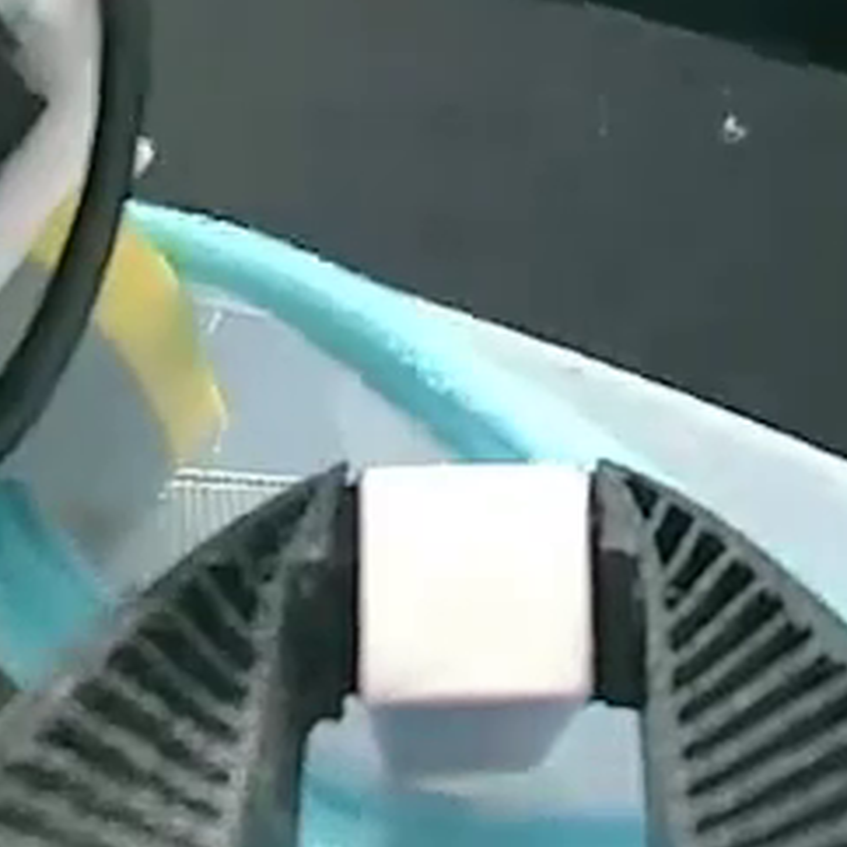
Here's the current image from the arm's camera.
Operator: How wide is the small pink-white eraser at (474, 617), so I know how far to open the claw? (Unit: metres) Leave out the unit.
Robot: 0.017
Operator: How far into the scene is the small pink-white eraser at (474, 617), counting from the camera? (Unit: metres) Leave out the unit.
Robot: 0.120
